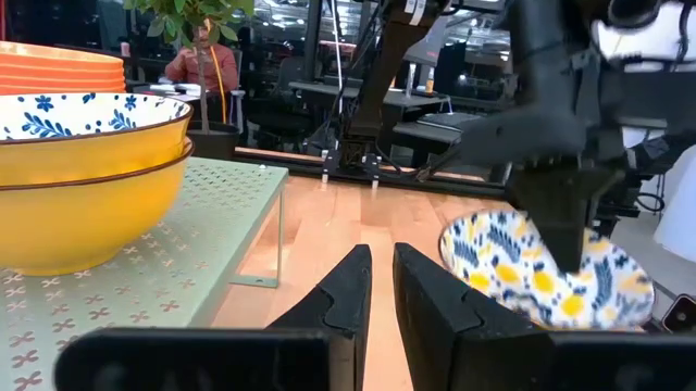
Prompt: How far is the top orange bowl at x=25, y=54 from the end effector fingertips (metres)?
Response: I'd put it at 0.278 metres.

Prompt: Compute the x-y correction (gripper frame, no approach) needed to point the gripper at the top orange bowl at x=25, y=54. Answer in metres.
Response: The gripper should go 0.224 metres left and 0.066 metres up.

